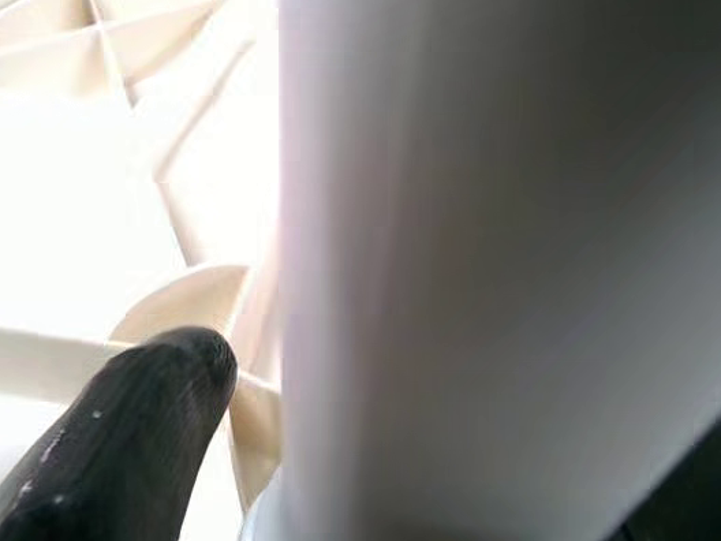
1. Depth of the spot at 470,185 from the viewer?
63 millimetres.
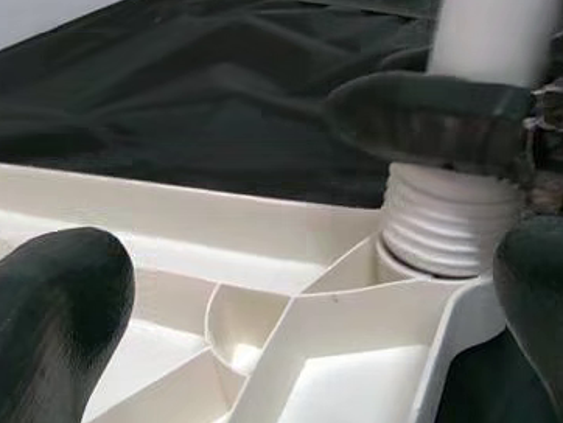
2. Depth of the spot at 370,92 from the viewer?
179 millimetres.
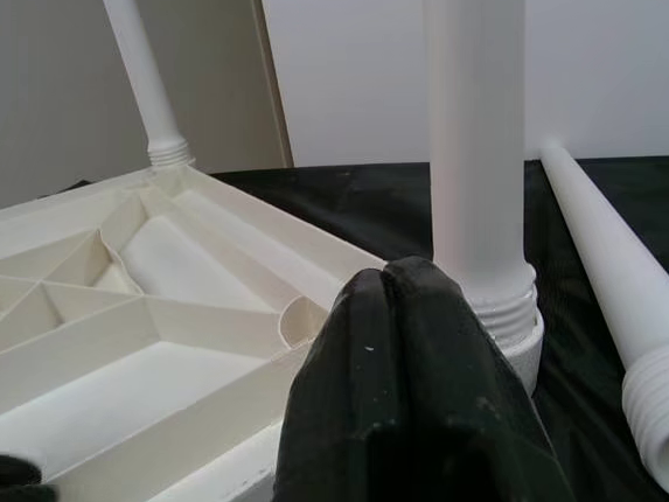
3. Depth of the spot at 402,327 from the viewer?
71 millimetres.
